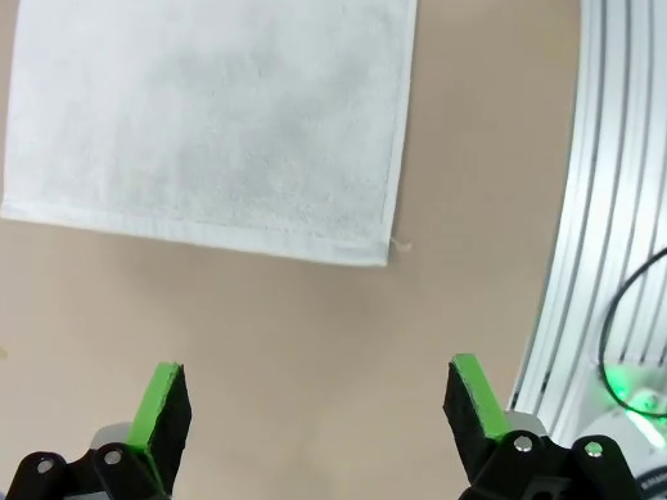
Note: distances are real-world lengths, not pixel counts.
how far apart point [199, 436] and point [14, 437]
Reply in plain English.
Around 0.277m.
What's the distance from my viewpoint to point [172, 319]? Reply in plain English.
Looks like 0.362m.
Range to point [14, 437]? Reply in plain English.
It's roughly 0.439m from the lens.
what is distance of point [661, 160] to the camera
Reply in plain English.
The camera is 0.401m from point [661, 160].
